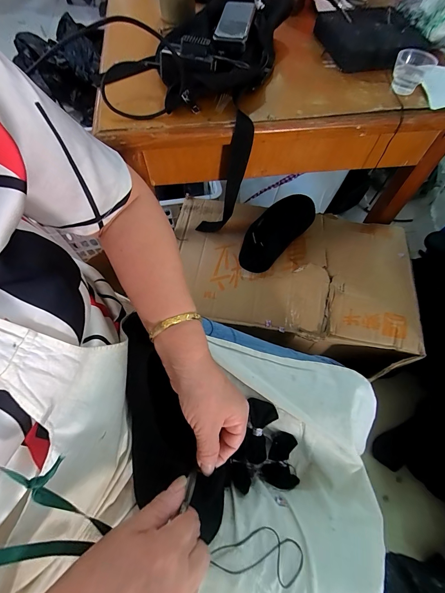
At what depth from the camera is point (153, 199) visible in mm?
325

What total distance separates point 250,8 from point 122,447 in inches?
26.00

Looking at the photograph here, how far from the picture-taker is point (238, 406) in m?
0.305

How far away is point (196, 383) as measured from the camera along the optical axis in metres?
0.289

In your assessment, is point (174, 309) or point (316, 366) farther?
point (316, 366)

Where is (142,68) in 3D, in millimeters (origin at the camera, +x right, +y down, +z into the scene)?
(-119, -340, 411)

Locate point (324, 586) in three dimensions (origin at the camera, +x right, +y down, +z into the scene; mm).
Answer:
(102, 288, 305)

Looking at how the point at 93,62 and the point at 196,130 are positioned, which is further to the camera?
the point at 93,62

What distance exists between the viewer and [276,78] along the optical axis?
0.440m

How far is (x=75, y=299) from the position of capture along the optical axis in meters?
0.221

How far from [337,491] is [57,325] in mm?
411

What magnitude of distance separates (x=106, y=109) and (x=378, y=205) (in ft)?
1.939

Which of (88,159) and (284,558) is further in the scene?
(284,558)

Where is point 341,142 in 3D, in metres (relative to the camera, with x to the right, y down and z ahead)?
(0.193, -0.249, 0.448)

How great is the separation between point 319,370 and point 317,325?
20.7cm

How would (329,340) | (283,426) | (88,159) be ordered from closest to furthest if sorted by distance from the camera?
(88,159) → (283,426) → (329,340)

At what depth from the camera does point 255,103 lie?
41.7 centimetres

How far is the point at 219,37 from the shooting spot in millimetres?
407

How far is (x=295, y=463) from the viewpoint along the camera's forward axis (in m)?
0.406

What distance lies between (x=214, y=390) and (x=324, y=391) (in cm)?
16.9

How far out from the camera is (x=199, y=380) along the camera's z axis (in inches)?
11.44

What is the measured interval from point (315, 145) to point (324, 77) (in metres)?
0.129

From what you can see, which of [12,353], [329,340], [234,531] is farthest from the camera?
[329,340]
